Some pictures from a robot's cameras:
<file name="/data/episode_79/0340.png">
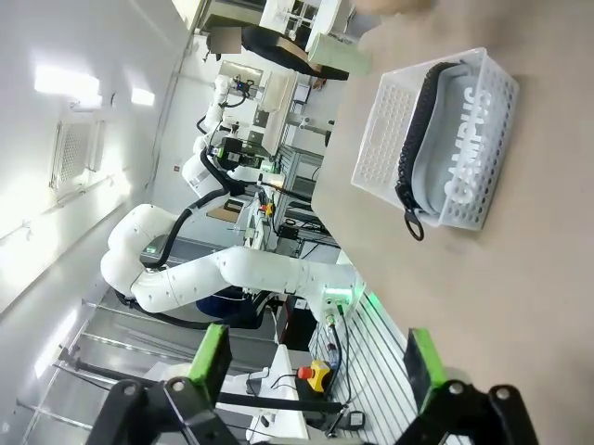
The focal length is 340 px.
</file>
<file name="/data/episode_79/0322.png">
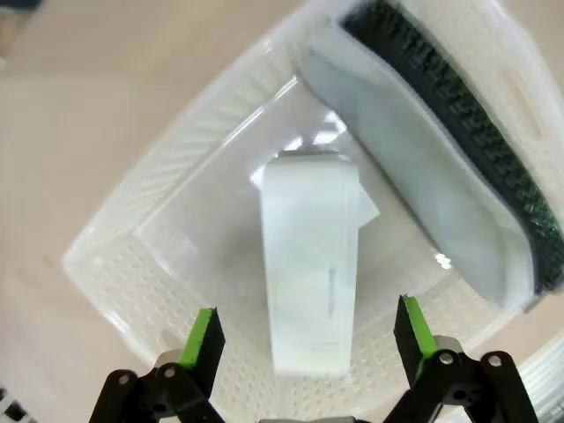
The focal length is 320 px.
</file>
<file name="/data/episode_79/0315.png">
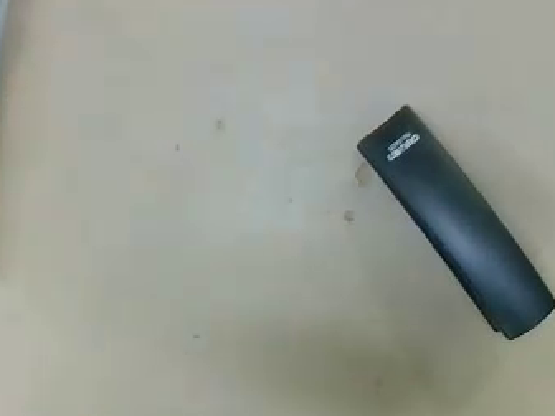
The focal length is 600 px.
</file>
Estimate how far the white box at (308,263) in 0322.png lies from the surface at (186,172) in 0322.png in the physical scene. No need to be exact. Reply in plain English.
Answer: Taking depth into account, the surface at (186,172) in 0322.png and the white box at (308,263) in 0322.png are 0.1 m apart.
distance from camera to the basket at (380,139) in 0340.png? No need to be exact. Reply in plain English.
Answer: The depth at the basket at (380,139) in 0340.png is 0.6 m.
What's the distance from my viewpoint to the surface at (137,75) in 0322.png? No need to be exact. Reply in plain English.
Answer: Along the camera's viewing axis, the surface at (137,75) in 0322.png is 0.2 m out.
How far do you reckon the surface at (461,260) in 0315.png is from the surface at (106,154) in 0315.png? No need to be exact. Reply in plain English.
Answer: Going straight from the surface at (461,260) in 0315.png to the surface at (106,154) in 0315.png covers 0.2 m.
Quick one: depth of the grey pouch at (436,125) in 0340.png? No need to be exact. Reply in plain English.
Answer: From the lens, the grey pouch at (436,125) in 0340.png is about 0.4 m away.
